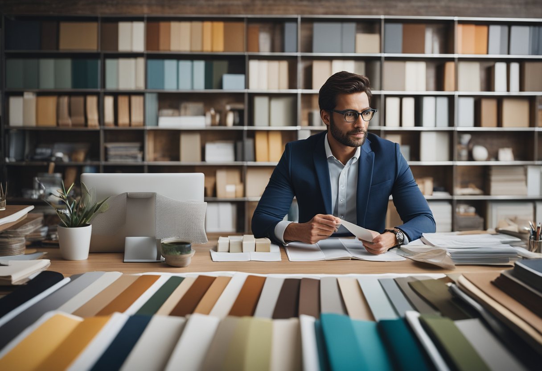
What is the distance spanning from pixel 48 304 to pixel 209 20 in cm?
365

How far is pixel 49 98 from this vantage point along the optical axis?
3939 mm

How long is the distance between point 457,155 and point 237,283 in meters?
3.73

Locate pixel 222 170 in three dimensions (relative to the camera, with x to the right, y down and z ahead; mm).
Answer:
(-493, -155, 4141)

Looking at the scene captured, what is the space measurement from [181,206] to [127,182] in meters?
0.24

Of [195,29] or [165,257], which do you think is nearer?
[165,257]

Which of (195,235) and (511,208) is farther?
(511,208)

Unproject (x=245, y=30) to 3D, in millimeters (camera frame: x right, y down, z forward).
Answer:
(-242, -1482, 3932)

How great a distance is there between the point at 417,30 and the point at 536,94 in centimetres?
131

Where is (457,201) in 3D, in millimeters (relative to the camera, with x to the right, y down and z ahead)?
(1964, 167, 4312)

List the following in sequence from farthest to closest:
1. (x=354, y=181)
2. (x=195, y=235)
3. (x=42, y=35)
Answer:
(x=42, y=35)
(x=354, y=181)
(x=195, y=235)

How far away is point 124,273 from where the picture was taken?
1.21 meters

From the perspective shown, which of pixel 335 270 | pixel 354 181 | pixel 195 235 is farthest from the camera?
pixel 354 181

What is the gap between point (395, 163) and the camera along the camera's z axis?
1.96 metres

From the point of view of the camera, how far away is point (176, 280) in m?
1.07

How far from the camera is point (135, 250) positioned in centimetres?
141

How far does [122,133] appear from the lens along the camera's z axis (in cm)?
423

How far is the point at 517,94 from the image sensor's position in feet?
13.0

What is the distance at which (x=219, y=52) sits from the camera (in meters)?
3.91

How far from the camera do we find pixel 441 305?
884mm

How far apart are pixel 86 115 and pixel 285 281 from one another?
3584 mm

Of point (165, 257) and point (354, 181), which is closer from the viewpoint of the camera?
point (165, 257)

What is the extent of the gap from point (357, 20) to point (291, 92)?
99 centimetres
